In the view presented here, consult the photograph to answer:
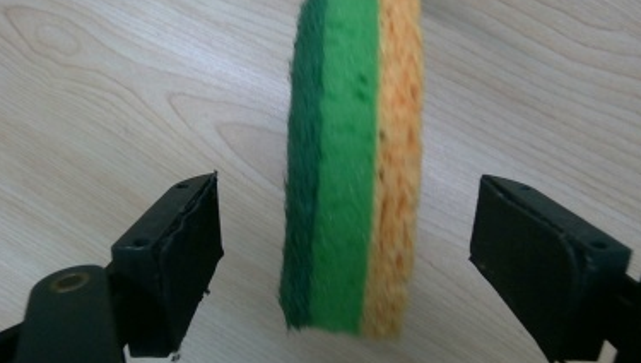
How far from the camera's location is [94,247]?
173 mm

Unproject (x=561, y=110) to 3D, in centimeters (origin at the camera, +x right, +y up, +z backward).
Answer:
(11.1, 3.3, -17.2)

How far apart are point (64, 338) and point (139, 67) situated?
6.16 inches

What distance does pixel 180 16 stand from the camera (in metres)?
0.179

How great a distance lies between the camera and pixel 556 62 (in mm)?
173

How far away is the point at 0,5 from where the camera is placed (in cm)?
18.2

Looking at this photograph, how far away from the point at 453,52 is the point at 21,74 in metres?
0.212

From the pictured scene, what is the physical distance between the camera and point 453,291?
168 millimetres

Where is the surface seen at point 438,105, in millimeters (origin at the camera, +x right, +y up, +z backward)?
(55, 36, -174)

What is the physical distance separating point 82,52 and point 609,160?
255mm

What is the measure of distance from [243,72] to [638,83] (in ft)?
0.601

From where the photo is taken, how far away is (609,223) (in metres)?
0.168

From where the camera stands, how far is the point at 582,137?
171 mm

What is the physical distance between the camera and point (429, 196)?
0.171 meters

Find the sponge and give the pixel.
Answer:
(354, 154)
